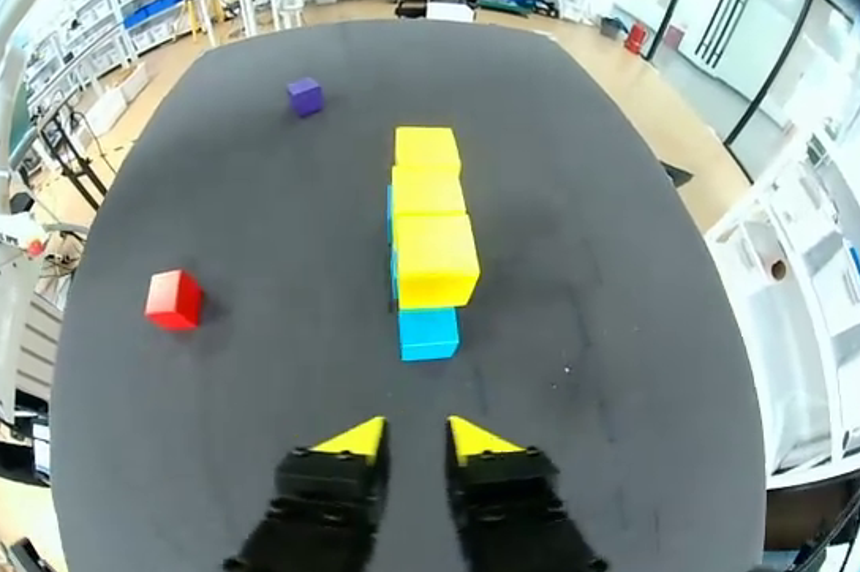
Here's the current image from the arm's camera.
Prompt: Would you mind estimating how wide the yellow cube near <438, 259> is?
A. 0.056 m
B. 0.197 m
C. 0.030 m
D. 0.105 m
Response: C

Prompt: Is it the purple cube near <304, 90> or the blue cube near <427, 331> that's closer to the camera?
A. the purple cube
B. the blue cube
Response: B

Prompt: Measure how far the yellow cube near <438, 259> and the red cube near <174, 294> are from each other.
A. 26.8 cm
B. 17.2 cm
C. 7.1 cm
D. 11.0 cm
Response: B

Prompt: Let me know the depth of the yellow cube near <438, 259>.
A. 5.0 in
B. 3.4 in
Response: A

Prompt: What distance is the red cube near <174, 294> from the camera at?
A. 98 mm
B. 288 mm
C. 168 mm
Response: C

